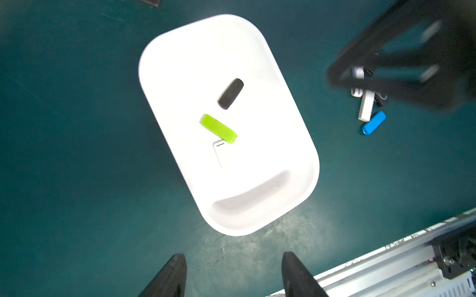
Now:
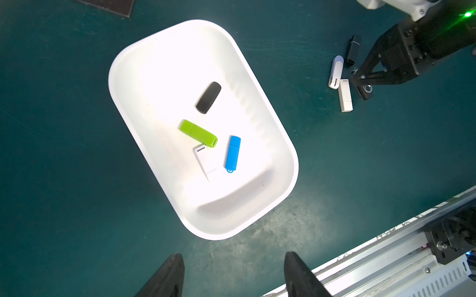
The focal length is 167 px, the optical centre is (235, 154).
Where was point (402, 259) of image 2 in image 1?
[409, 270]
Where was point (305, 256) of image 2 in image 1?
[314, 259]
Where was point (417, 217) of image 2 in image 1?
[426, 230]
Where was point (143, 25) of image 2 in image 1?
[171, 15]
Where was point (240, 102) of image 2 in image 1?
[261, 101]
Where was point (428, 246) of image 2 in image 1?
[434, 260]
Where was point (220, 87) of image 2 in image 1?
[243, 84]
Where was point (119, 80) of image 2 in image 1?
[148, 67]
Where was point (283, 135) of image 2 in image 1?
[306, 137]
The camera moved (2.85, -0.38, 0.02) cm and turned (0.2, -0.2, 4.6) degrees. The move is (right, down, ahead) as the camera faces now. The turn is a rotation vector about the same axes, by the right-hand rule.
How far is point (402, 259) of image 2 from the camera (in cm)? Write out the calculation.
Same point in image 1: (409, 270)
Lens distortion: small, but non-square pixels can throw off triangulation
Depth by eye ≈ 29.6 cm
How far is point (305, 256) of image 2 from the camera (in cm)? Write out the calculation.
Same point in image 1: (314, 259)
Lens distortion: small, but non-square pixels can throw off triangulation
Depth by eye ≈ 26.9 cm
